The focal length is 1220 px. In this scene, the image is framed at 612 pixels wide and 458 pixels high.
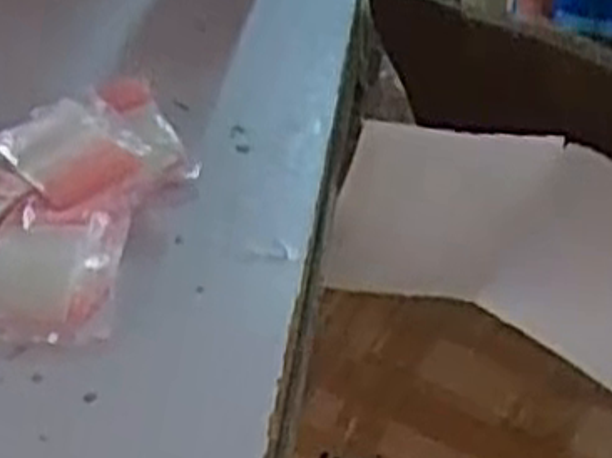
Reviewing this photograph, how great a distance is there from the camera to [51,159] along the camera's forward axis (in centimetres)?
69.9

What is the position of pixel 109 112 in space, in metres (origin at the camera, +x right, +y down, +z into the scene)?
(-0.117, -0.069, 0.737)

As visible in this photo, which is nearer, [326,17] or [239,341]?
[239,341]

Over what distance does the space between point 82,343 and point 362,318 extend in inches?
16.99

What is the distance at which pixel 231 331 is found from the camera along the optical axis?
2.037ft

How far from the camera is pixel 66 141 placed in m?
0.711

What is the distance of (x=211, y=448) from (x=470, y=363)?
0.456 meters

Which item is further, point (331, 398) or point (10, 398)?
point (331, 398)

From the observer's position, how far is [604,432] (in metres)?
1.048

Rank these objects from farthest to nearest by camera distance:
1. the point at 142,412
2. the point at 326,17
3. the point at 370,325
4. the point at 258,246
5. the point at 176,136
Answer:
the point at 370,325, the point at 326,17, the point at 176,136, the point at 258,246, the point at 142,412

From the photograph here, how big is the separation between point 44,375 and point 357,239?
13.46 inches

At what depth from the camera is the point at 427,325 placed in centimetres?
100.3

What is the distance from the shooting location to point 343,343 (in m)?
1.038

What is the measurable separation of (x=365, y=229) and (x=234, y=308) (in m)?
0.266

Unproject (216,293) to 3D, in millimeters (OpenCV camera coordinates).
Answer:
(-47, 34, 643)

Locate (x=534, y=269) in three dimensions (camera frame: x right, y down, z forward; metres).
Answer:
(0.177, 0.032, 0.942)

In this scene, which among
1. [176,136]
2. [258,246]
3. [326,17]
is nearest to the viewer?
[258,246]

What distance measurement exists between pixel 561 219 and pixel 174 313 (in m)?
0.376

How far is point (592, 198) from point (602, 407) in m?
0.221

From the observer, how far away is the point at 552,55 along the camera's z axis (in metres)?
1.241

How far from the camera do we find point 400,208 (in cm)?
87.0

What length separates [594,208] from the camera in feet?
2.949
